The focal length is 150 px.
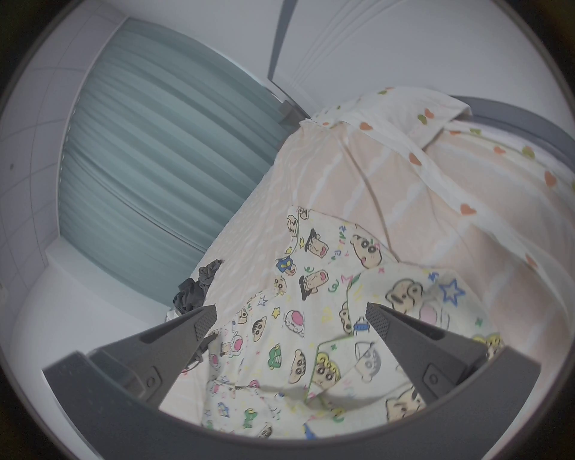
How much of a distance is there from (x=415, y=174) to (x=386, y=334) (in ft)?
0.70

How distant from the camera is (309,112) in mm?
863

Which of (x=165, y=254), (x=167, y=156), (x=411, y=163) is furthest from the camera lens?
(x=165, y=254)

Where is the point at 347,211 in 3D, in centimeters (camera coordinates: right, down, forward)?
(9.2, -2.9, 22.8)

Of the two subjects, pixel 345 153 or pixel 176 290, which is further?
pixel 176 290

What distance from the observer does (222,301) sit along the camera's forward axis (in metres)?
0.53

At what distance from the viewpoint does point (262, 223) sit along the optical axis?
1.951 ft

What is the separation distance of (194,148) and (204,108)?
14.45 inches

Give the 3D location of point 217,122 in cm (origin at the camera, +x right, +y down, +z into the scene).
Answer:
(-61.2, -94.7, 111.5)

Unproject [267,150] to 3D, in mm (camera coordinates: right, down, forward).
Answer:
(-185, -757, 1361)

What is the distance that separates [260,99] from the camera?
1108 millimetres

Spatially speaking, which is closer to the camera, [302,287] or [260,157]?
[302,287]

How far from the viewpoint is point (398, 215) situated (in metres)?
0.18

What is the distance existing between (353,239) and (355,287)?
64 millimetres

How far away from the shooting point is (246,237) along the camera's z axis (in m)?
0.70

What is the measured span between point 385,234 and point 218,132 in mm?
1490

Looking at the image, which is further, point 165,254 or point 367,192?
point 165,254

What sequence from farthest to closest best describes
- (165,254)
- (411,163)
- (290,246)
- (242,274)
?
(165,254)
(242,274)
(290,246)
(411,163)

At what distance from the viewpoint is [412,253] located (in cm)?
15.4

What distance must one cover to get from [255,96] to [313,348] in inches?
64.92

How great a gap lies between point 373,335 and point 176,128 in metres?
1.73

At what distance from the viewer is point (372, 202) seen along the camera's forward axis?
200mm

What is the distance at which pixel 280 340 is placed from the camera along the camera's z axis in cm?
24.3
